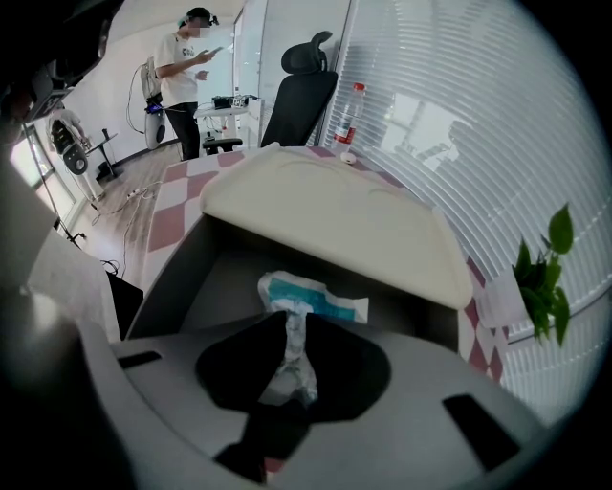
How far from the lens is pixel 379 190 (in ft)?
0.508

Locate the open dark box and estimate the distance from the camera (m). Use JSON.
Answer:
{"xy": [206, 278], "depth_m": 0.129}

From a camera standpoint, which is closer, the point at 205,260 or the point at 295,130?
the point at 205,260

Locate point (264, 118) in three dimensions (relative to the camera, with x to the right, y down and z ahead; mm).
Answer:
(-232, -812, 740)

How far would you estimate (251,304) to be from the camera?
0.124 m

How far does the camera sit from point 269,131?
0.667m

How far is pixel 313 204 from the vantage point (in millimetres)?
118

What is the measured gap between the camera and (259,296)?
13.0 centimetres

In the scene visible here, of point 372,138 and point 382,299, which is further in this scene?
point 372,138

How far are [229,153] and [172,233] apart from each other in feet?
0.892

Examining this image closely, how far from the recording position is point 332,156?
1.312 ft

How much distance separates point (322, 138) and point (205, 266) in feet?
2.415

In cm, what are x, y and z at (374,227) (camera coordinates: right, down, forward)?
(6.3, -1.4, 11.4)

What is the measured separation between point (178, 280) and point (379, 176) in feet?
1.611

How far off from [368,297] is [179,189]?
0.345m

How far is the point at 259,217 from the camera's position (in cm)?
10.0

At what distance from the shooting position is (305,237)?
0.313 feet

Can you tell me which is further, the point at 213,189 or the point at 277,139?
the point at 277,139
